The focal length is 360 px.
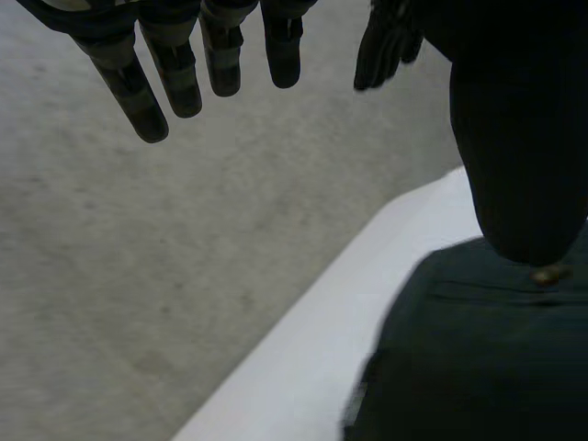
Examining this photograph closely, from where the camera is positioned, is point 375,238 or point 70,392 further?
point 375,238

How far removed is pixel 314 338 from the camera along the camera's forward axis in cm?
49.7

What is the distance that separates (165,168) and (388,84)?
0.690 meters

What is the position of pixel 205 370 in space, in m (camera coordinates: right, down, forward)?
(-0.145, 0.238, 0.581)

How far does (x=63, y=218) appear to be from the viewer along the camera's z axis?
1.750 ft

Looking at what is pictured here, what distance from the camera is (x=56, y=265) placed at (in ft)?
1.687

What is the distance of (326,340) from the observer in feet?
1.536

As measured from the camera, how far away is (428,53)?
1168mm

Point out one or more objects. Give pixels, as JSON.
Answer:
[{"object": "small brass button", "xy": [548, 274]}, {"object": "garment", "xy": [487, 349]}]

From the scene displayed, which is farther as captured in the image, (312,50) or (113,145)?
(312,50)

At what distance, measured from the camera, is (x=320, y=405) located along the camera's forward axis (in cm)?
35.6

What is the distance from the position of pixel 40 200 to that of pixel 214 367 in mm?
368

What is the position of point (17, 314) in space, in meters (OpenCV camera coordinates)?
(-0.371, 0.122, 0.478)

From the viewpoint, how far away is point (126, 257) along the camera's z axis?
1.848 feet

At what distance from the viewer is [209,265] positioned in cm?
62.8

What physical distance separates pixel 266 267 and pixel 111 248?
267 millimetres

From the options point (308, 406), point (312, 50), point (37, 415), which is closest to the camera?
point (308, 406)

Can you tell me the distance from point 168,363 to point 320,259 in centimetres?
34.5
